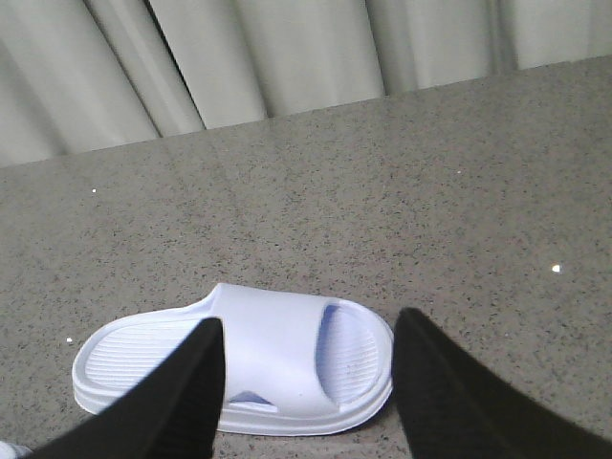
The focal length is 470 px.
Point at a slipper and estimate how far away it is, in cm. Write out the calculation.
Pixel: (309, 356)
Edge pixels: (225, 430), (243, 287)
Size in the image = sqrt((243 - 225)^2 + (430 - 287)^2) = 144 px
Physical size: about 9.4 cm
Distance = focal length * physical size / size in the image = 470 * 9.4 / 144 = 30.7 cm
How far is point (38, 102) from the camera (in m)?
0.733
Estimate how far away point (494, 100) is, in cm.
55.8
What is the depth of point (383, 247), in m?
0.410
